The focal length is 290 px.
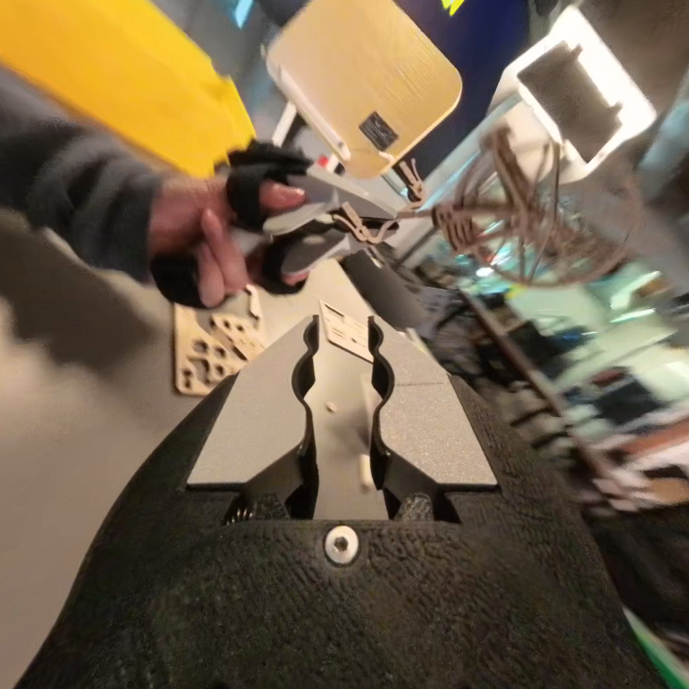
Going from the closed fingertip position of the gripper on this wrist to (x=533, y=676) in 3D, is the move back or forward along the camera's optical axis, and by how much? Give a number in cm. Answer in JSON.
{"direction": "back", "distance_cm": 11.6}

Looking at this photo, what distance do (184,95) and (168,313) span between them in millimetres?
284

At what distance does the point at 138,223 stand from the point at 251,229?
0.067m

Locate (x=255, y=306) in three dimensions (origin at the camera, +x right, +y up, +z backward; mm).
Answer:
(-102, 43, -331)

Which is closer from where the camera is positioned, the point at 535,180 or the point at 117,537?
the point at 117,537

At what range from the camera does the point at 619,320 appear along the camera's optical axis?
490.6 cm

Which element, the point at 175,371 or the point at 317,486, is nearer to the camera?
the point at 175,371

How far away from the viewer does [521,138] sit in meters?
0.657

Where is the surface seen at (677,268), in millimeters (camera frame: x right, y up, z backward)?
(4124, 940, -3582)

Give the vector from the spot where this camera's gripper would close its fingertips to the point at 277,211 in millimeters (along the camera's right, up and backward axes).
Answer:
(-42, 70, -28)

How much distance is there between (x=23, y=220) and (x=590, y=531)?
2.359m

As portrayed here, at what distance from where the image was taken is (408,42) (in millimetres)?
504

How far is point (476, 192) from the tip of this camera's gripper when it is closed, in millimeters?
87

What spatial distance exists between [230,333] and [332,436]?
0.142 m

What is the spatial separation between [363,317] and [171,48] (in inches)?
20.16

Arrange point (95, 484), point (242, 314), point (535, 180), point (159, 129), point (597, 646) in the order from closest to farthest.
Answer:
point (597, 646)
point (535, 180)
point (95, 484)
point (242, 314)
point (159, 129)

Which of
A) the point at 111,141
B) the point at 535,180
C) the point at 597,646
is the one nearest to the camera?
the point at 597,646

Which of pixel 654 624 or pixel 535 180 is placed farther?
pixel 654 624

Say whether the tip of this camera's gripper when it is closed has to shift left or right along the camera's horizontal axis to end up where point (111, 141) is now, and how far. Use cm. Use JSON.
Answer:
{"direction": "left", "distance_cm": 14.9}

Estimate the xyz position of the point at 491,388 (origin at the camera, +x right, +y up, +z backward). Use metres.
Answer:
(2.024, -0.612, -3.992)

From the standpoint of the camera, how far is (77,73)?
0.990 feet

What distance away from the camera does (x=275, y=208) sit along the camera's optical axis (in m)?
0.181

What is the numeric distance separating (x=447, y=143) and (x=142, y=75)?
2.171m

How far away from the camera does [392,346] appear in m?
0.110

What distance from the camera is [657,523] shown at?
141.5cm

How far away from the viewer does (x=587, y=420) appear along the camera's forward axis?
74.89 inches

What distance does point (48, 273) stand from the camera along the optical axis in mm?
197
